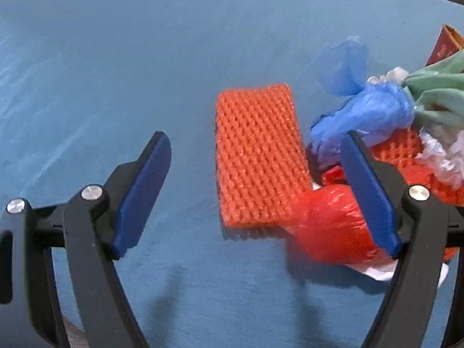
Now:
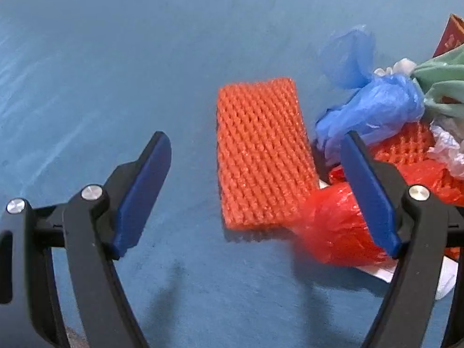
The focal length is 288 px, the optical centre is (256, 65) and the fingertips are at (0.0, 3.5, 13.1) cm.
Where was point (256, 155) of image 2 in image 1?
[253, 158]
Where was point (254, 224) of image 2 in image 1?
[250, 223]
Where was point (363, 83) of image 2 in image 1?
[356, 90]
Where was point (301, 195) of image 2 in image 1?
[295, 196]
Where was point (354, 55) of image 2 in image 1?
[347, 64]
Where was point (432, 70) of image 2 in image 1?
[423, 78]
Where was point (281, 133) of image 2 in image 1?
[277, 137]
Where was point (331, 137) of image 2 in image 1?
[325, 141]
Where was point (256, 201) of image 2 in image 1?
[253, 201]
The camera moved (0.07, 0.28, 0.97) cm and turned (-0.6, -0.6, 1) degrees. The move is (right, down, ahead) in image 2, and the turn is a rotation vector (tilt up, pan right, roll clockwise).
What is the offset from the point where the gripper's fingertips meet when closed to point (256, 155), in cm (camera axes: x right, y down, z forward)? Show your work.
Match in image 1: (253, 158)
Lens distortion: small
With the camera's turn undone = (253, 158) rotated by (0.6, 0.6, -1) degrees = (258, 155)
Shift in x = 258 - 256 = 2 px, too small to triangulate
Depth ≈ 20.0 cm
Right of the camera ≈ 0.0 cm
Down from the camera ≈ 6.5 cm
From the fingertips = (right, down, depth) - fingertips = (0.0, 6.5, 20.0) - (0.0, 3.5, 13.1) = (0.0, 3.0, 6.9) cm
If I closed now, would that point be between the fingertips? no
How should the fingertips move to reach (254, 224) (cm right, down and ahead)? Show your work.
Match in image 1: (250, 223)
Lens distortion: too large to triangulate
Depth ≈ 16.2 cm
Right of the camera ≈ -0.2 cm
Down from the camera ≈ 10.1 cm
From the fingertips = (right, down, depth) - fingertips = (-0.2, 10.1, 16.2) - (0.0, 3.5, 13.1) = (-0.2, 6.6, 3.1) cm
If I closed now, would that point be between the fingertips? no
